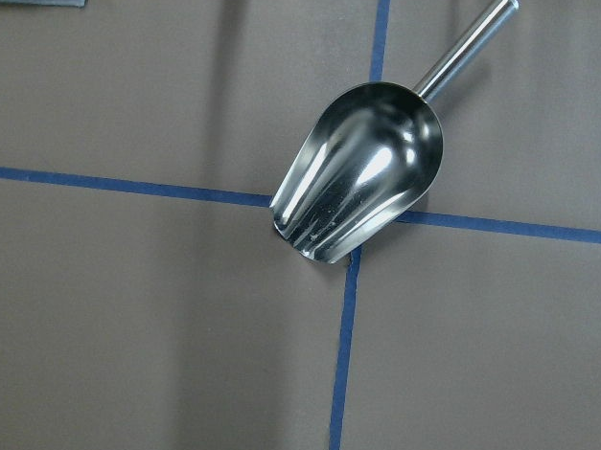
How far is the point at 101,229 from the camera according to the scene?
377 mm

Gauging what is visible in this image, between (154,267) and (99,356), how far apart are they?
8.7cm

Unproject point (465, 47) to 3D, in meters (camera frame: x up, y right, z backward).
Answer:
(0.127, 0.118, -0.316)

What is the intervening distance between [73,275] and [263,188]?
0.177m

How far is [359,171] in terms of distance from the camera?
1.122ft

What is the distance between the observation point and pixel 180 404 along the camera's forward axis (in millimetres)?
363

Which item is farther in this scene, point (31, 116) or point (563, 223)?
point (31, 116)

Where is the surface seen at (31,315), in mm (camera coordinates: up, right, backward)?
(-77, -228, -375)

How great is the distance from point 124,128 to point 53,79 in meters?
0.079

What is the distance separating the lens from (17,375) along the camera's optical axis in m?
0.372

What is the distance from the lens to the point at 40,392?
370mm

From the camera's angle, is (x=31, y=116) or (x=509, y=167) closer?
(x=509, y=167)

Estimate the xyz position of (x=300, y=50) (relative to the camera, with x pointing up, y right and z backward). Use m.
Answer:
(0.148, 0.000, -0.376)

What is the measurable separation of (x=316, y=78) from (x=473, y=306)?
0.227 meters

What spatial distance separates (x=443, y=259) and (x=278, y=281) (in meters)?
0.135

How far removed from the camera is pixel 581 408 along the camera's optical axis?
1.127 ft

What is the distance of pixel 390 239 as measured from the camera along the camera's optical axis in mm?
361

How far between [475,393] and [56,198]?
0.383 metres

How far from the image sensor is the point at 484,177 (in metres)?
0.360

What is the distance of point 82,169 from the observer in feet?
1.250
